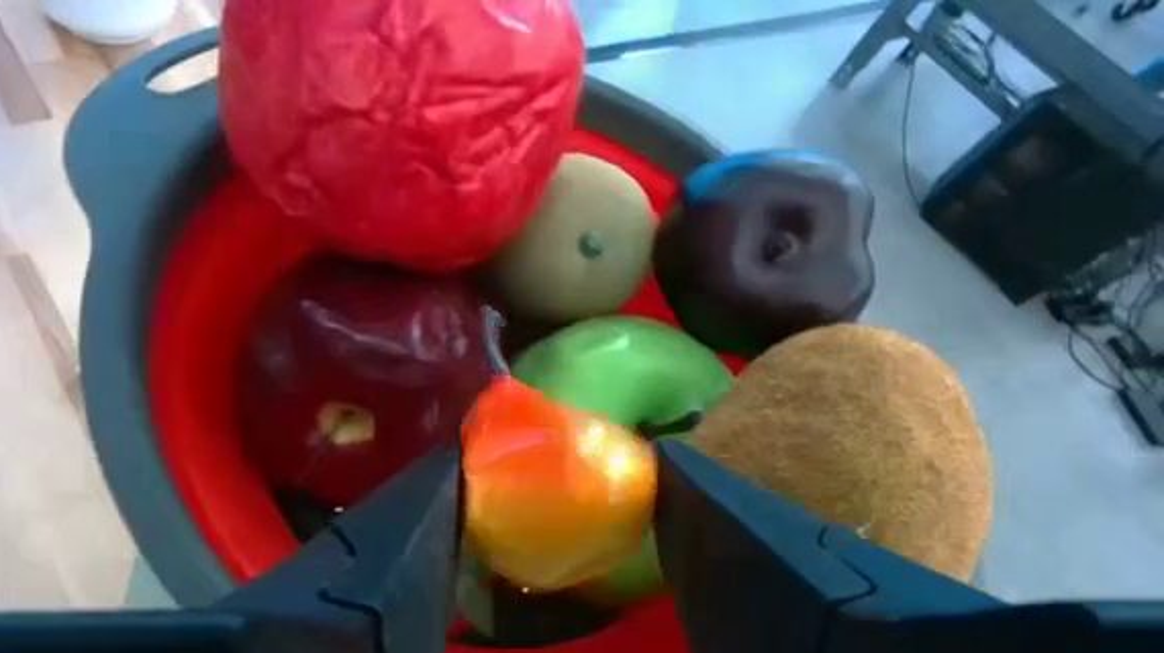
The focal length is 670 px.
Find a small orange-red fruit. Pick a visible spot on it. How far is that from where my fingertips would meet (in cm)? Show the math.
Where the fingertips would meet: at (572, 476), depth ≈ 10.9 cm
Small orange-red fruit: at (554, 486), depth ≈ 9.6 cm
Ahead = object depth − fingertip depth = 9.6 − 10.9 = -1.3 cm
Right of the fingertips ≈ -0.4 cm
Down from the fingertips ≈ -0.1 cm
Distance = √(ahead² + right² + down²) = √((-1.3)² + (-0.4)² + (-0.1)²) = 1.4 cm
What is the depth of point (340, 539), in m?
0.07
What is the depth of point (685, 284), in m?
0.18
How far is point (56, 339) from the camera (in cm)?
33.7
